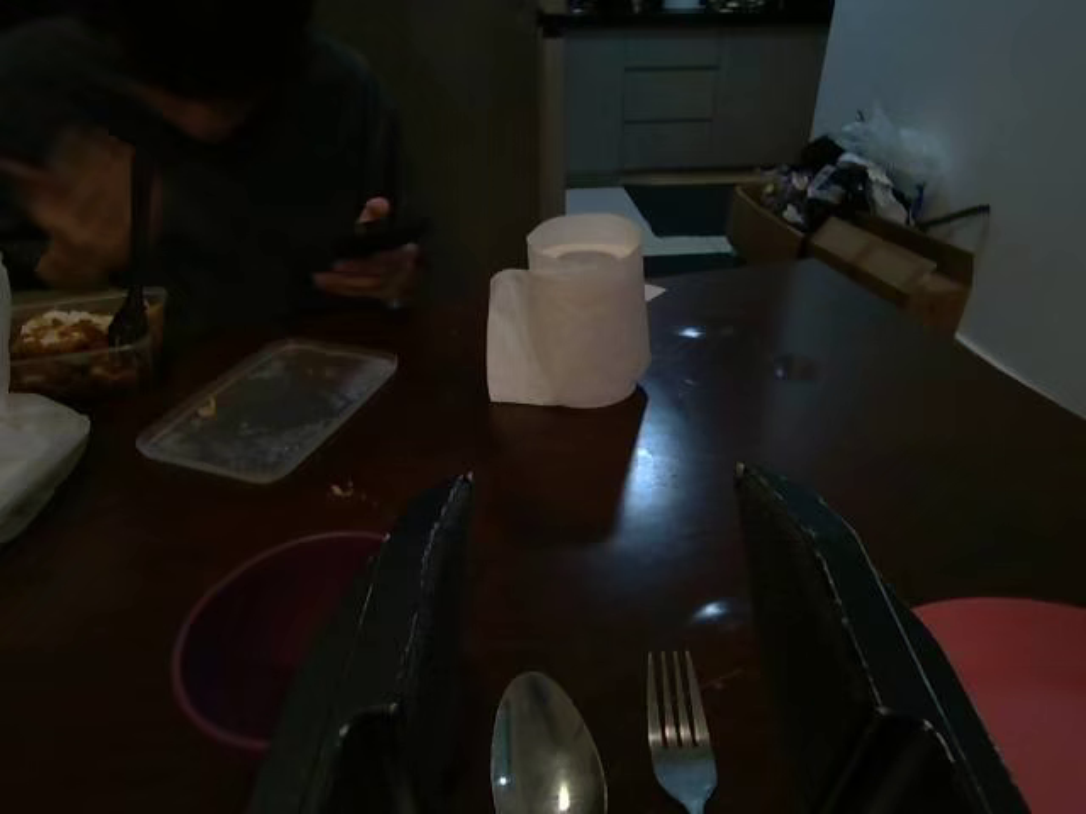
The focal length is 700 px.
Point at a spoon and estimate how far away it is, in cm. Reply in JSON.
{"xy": [545, 758], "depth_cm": 25.4}
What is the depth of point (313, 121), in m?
0.813
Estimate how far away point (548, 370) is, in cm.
48.8
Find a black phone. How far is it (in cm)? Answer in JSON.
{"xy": [382, 236], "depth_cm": 55.8}
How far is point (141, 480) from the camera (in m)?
0.436
